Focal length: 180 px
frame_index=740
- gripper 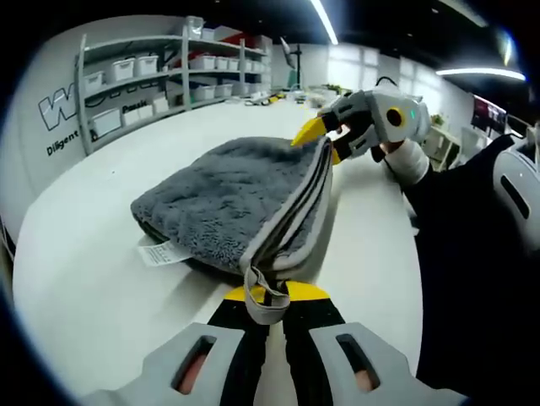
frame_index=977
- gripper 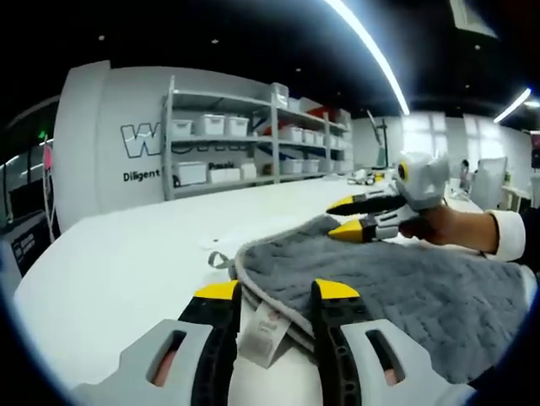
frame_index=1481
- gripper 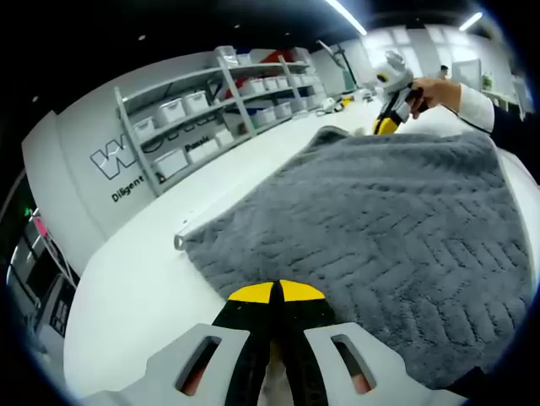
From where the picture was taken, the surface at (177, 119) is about 1725 millimeters away.
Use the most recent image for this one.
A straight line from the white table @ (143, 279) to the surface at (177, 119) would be 2088 millimeters long.
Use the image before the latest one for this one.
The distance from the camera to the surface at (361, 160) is 4976 millimeters.
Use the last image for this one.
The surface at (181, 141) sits 2319 millimeters from the camera.
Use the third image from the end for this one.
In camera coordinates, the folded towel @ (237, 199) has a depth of 161 millimeters.
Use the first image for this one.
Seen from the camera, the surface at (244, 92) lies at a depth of 3280 millimeters.
